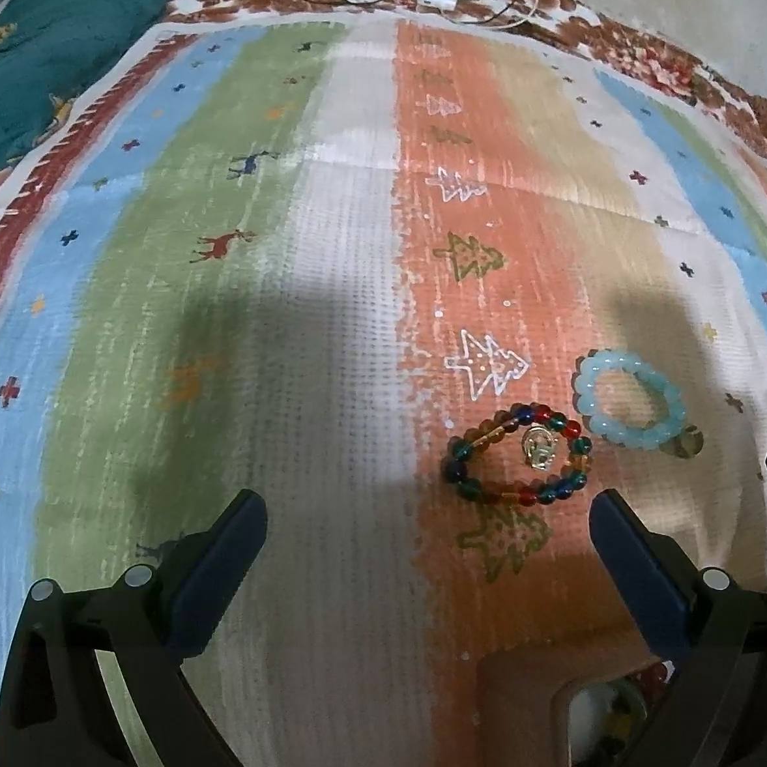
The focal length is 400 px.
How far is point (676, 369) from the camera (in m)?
0.22
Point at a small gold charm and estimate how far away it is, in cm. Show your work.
Pixel: (541, 440)
Edges: (535, 469), (541, 424)
Size in the image = sqrt((541 - 535)**2 + (469 - 424)**2) = 45 px
Physical size ~ 2.2 cm
Depth = focal length * physical size / size in the image = 400 * 2.2 / 45 = 19.6 cm
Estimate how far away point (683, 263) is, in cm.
27.4
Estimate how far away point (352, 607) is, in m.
0.14
